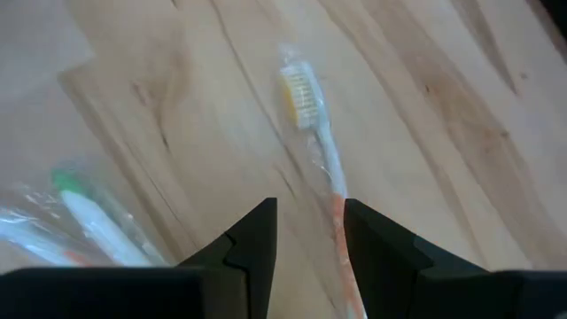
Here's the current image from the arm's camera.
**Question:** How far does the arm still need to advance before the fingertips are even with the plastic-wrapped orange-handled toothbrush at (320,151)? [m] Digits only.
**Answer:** 0.040

